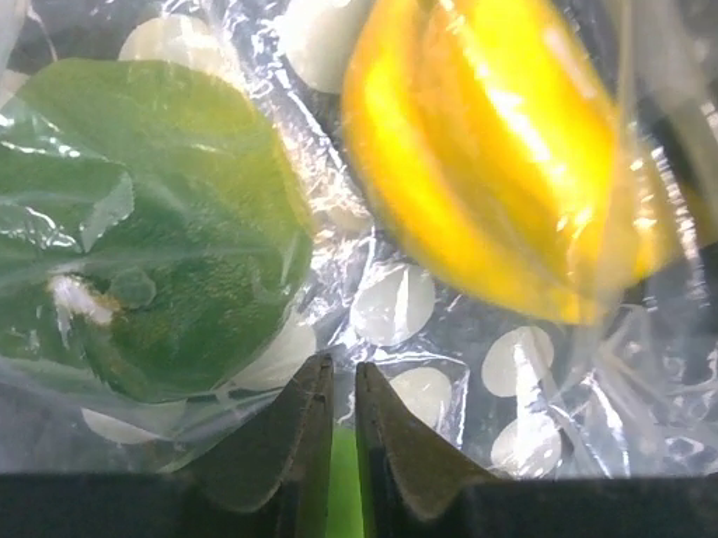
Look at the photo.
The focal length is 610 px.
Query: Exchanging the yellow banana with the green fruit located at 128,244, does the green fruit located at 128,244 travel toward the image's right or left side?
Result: Right
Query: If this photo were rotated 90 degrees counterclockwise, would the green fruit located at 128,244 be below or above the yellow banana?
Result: Below
